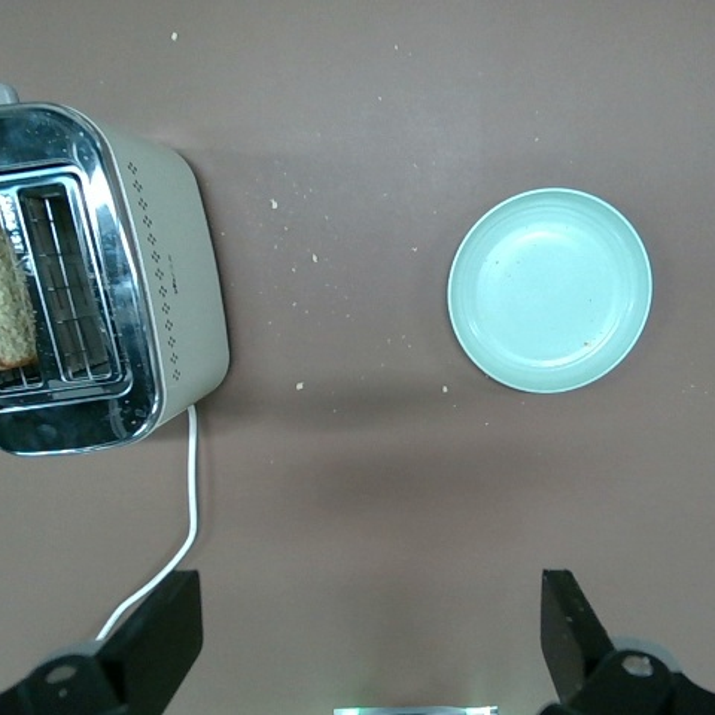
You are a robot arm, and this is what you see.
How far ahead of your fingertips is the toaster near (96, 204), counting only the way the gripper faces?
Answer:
Approximately 0.242 meters
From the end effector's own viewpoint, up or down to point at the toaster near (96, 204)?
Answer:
Up
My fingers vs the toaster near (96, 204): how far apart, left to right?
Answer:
0.205 meters to the left
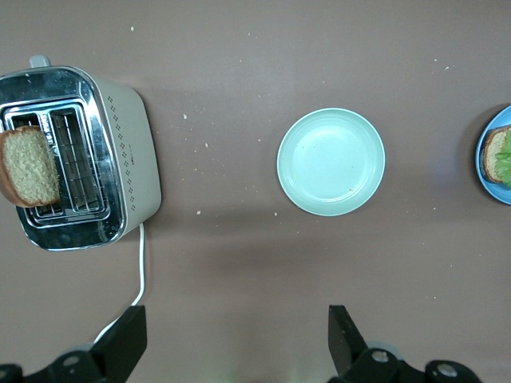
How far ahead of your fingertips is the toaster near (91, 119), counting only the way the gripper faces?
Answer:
Approximately 0.250 meters
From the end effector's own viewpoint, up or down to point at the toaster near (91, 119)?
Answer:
Up
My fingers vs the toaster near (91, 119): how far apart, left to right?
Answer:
0.208 meters to the left
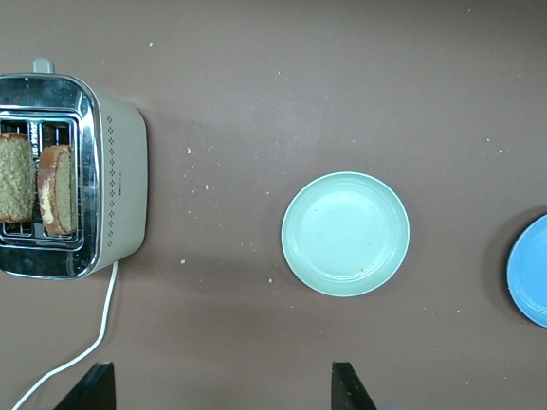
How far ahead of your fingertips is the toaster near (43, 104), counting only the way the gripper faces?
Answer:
Approximately 0.274 meters
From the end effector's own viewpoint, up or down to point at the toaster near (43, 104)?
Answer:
Up
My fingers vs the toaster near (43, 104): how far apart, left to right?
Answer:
0.227 meters to the left
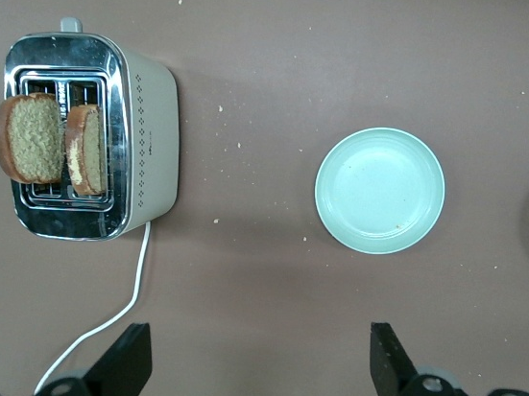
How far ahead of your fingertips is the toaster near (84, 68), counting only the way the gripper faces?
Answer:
Approximately 0.273 meters
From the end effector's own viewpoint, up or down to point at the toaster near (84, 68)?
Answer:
Up
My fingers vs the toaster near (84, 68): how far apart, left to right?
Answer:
0.219 meters to the left
